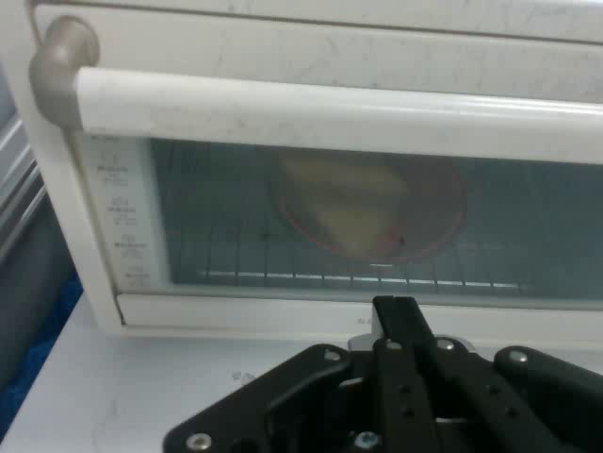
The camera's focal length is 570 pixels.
> How far into the scene is the point at 265,427, counting from the camera, in cm? Roughly is fine.
11
> Is it the case that the point at 41,140 is closer to the camera than the point at 499,423? Reply YES or NO.
NO
> Camera distance of the point at 144,233, in cm? Roughly is fine.
34
> Tell me the distance between the camera and the point at 339,408. (in cm) Roughly is fine.
13
> Work out how far the point at 355,367 is from the camera's viewpoint. (in cm) Roughly is fine.
14
> How far into the scene is the point at 445,345, counting from the camera, in cm? Roughly is fine.
14
